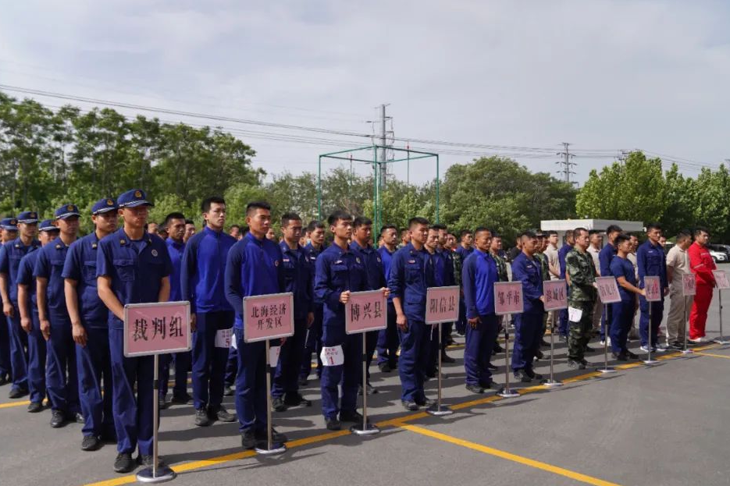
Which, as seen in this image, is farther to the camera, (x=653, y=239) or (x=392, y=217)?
(x=392, y=217)

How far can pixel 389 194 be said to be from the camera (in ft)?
144

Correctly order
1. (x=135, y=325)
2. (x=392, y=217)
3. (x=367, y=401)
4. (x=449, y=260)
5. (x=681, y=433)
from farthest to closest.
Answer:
(x=392, y=217) > (x=449, y=260) > (x=367, y=401) > (x=681, y=433) > (x=135, y=325)

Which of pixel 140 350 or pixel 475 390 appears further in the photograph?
pixel 475 390

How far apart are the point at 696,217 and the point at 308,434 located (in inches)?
2211

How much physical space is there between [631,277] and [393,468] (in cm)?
674

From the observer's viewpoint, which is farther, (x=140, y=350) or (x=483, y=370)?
(x=483, y=370)

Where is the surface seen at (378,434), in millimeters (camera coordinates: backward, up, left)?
(-5761, -1844, -126)

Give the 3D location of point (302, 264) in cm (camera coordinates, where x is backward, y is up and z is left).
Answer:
(-714, -25, 75)

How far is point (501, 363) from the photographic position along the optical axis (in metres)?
9.61

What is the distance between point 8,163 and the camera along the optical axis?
44505 millimetres

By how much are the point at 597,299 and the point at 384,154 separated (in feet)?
121

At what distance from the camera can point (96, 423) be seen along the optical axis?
535 centimetres

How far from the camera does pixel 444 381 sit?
8.24m

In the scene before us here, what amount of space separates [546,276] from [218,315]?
21.6 feet

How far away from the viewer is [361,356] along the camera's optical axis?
6260 mm

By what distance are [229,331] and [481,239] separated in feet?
11.4

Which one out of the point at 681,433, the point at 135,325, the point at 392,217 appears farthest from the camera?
the point at 392,217

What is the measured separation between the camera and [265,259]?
18.2 feet

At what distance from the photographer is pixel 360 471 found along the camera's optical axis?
189 inches

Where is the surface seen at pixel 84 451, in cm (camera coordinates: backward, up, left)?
(-525, -185, 248)

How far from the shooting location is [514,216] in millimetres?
48986

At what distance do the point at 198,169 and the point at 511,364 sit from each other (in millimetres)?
49572
